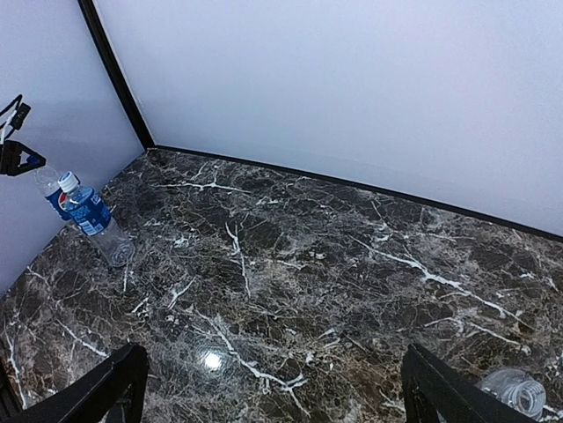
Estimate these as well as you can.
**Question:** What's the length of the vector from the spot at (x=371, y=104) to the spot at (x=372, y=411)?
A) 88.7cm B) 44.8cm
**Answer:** B) 44.8cm

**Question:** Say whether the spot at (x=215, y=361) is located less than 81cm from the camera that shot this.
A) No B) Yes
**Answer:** B) Yes

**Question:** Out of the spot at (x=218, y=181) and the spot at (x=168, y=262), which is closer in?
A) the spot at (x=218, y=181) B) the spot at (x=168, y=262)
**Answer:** B) the spot at (x=168, y=262)

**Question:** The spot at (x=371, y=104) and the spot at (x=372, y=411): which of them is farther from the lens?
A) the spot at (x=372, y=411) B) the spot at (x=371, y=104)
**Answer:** B) the spot at (x=371, y=104)

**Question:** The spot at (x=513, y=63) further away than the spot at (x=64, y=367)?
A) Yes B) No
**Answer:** B) No

